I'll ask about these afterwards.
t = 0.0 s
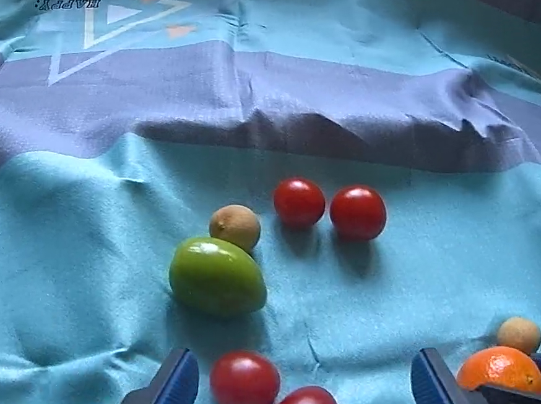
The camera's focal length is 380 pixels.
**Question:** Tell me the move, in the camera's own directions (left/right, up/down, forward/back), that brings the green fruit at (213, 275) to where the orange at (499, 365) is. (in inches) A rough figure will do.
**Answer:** 5 inches right / 2 inches down / 0 inches back.

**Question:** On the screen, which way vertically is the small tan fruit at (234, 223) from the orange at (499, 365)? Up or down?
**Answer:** Up.

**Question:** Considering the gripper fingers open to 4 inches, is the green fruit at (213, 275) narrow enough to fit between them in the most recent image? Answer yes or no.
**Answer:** Yes.

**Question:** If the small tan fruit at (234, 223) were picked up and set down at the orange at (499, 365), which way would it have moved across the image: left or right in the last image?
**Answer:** Right.

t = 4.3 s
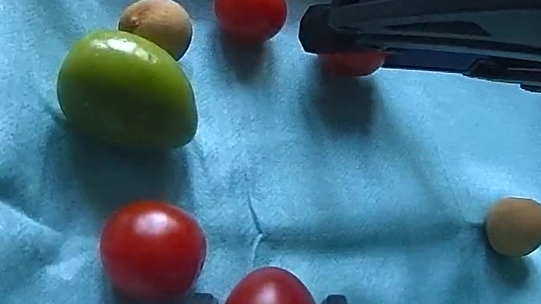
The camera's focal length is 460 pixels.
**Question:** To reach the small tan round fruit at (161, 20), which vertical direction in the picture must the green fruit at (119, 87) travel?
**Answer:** Up.

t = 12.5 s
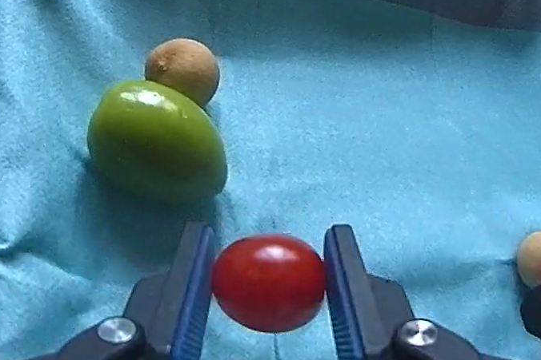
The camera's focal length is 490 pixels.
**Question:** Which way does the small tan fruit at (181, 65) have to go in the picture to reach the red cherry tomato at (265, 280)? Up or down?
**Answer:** Down.

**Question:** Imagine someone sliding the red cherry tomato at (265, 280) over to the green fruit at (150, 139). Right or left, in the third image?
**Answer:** Left.

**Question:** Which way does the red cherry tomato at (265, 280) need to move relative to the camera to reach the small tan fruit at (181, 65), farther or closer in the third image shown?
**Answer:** Farther.

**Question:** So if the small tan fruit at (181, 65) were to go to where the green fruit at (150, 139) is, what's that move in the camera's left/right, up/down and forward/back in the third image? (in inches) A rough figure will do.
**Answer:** 0 inches left / 1 inch down / 1 inch back.

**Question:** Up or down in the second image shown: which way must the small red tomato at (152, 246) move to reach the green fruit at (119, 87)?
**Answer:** Up.

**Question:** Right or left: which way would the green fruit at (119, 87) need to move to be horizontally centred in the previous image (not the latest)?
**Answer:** Right.

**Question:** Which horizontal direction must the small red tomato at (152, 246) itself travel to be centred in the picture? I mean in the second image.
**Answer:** Right.

